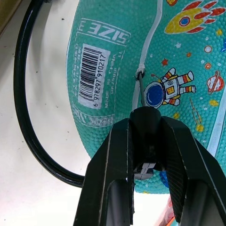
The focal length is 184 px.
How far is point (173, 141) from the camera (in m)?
0.07
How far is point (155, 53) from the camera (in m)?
0.12
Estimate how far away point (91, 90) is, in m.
0.10
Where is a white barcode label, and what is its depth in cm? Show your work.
Location: (92, 70)
Endpoints: (86, 107), (97, 47)
Apparent size = sqrt((97 - 86)**2 + (107 - 47)**2) = 61 px
True size ~ 3.3 cm
Depth = focal length * true size / apparent size = 184 * 3.3 / 61 = 10.0 cm
